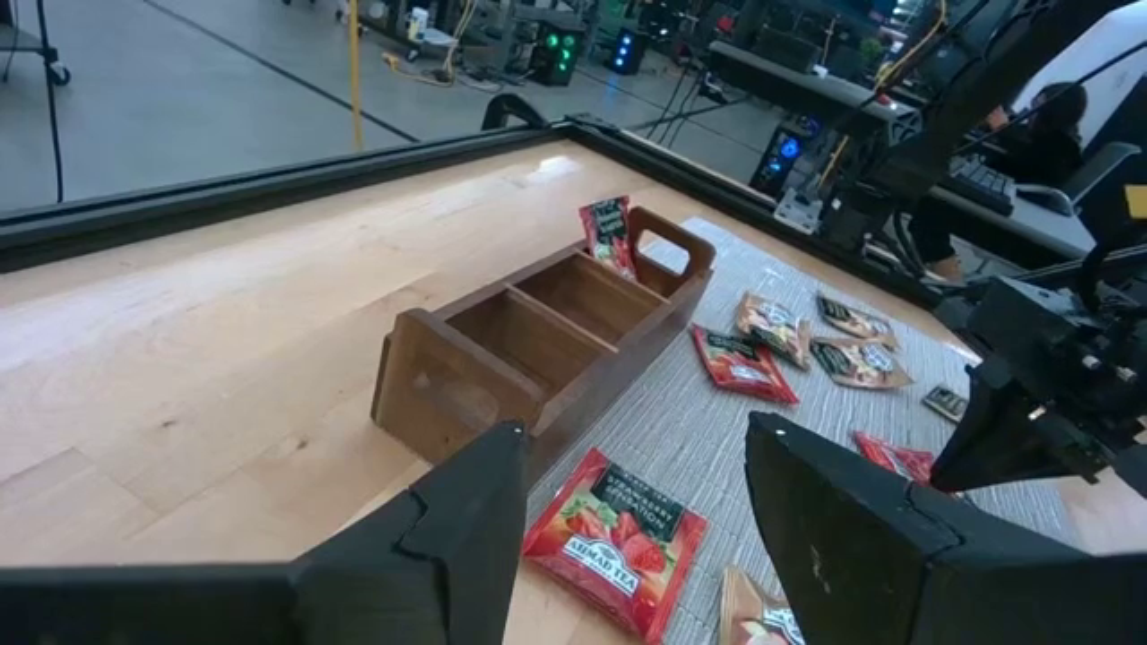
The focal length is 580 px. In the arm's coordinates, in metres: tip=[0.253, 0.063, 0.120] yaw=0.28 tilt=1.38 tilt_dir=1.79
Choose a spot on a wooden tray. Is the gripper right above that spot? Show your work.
Wooden tray: at (538, 341)
Spot straight below the gripper: below the image
Offset right in the image ≈ -0.002 m
Offset up in the image ≈ 0.171 m
Image right, in the arm's axes = (cos(yaw), sin(yaw)) = (cos(0.28), sin(0.28)) = (0.961, 0.276)
Image up, in the arm's axes = (-sin(yaw), cos(yaw)) = (-0.276, 0.961)
Move = offset right × image right + offset up × image up = -0.002 × (0.961, 0.276) + 0.171 × (-0.276, 0.961) = (-0.049, 0.164) m
New position = tip + move = (0.253, 0.063) + (-0.049, 0.164) = (0.204, 0.227) m
Length of the move = √((-0.049)² + 0.164²) = 0.171 m
Lined up (within 0.02 m)? 0.171 ≥ 0.02, so no
